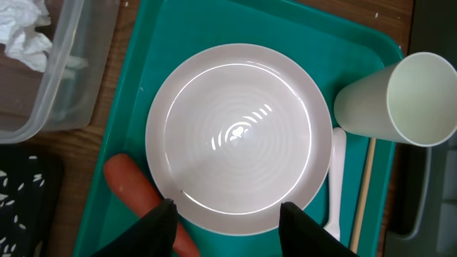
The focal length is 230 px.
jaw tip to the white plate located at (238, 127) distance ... 0.153 m
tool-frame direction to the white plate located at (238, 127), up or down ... down
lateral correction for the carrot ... left by 0.084 m
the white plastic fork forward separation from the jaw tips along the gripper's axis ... 0.153 m
